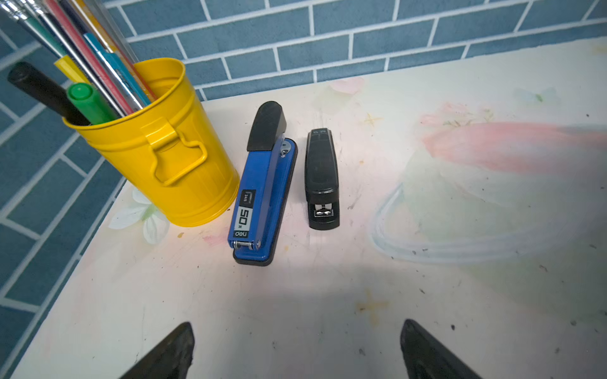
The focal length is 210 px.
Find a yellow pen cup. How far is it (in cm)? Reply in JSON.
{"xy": [157, 144], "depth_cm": 14.8}
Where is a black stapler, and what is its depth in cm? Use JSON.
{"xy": [321, 177], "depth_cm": 18.1}
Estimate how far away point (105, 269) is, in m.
0.210
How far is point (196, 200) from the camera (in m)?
0.197
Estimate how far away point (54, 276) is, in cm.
25.1
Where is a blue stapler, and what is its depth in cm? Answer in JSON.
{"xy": [263, 196], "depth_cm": 17.6}
